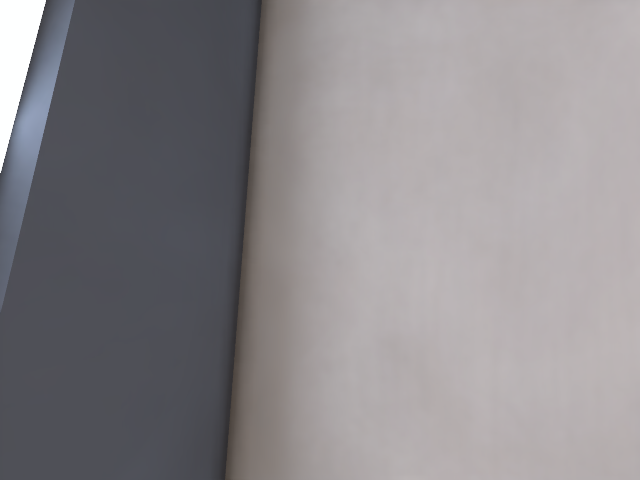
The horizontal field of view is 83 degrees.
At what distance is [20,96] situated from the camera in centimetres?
46.9

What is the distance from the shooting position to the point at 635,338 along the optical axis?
40.0cm

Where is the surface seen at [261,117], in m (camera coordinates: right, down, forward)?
(-0.120, -0.251, 0.748)

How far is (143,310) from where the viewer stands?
0.490m

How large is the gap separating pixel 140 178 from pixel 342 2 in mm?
528

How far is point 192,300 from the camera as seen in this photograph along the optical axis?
567 millimetres

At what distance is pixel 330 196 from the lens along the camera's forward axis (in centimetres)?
62.6

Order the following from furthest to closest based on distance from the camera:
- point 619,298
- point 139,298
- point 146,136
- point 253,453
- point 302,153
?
point 302,153
point 253,453
point 146,136
point 139,298
point 619,298

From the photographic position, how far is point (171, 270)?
537 mm

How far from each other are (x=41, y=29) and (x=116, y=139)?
17.3 cm

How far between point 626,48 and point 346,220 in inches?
17.03

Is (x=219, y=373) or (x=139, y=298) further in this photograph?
(x=219, y=373)

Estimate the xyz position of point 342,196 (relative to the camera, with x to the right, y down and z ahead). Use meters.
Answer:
(0.038, -0.073, 0.615)

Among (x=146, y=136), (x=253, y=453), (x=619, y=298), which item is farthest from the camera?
(x=253, y=453)

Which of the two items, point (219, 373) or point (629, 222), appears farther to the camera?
point (219, 373)

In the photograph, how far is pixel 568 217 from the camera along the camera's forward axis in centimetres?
45.6

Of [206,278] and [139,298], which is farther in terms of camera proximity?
[206,278]

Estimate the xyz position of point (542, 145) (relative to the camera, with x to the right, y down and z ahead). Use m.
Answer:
(0.299, -0.127, 0.489)

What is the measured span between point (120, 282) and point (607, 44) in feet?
2.323

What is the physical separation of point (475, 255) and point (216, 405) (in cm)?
46.3

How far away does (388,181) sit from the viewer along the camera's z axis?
1.909 ft

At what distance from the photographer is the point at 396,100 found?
2.001ft

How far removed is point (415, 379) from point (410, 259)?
0.544 ft
